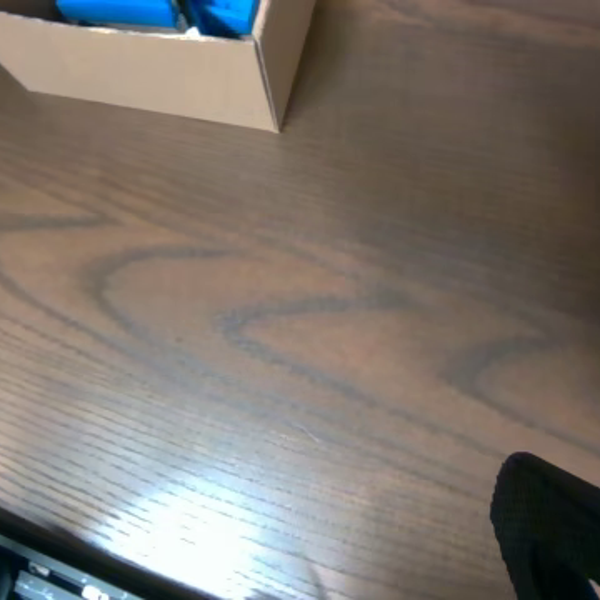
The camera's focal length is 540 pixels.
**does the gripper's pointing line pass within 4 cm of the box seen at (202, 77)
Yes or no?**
No

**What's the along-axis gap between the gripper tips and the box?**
25.6 cm

